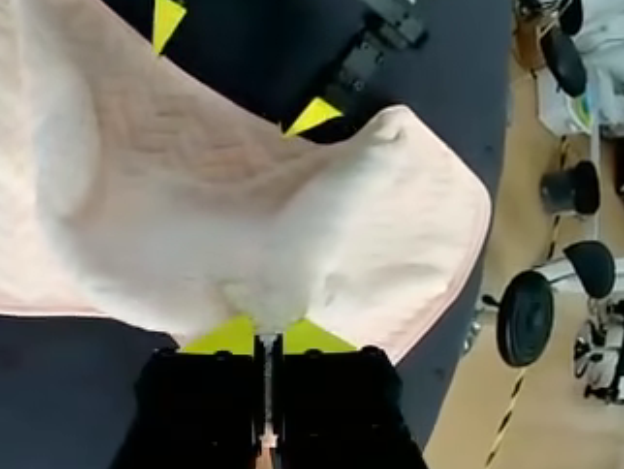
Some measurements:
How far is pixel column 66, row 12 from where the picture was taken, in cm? 25.1 cm
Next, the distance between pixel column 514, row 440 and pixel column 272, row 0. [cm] 222.5 cm
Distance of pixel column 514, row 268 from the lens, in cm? 175.1 cm
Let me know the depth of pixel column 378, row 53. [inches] 8.7 in
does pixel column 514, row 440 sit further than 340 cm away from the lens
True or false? false
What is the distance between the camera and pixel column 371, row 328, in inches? 14.4 in
